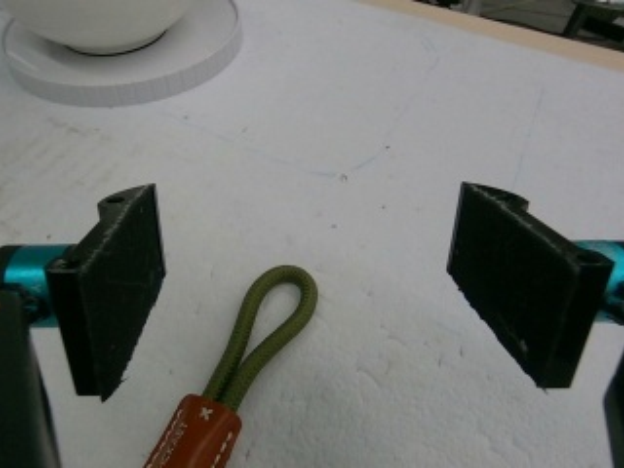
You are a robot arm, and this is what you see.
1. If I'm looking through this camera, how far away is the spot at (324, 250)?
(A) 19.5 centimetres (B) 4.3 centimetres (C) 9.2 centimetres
A
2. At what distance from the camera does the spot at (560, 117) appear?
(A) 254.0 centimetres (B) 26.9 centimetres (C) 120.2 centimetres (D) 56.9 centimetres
B
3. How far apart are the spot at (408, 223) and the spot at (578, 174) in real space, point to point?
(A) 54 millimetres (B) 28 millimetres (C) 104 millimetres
C
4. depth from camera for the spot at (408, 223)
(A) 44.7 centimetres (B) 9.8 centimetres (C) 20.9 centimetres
C
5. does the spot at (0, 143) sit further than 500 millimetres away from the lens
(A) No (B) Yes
A
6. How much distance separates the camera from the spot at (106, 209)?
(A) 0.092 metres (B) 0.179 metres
A
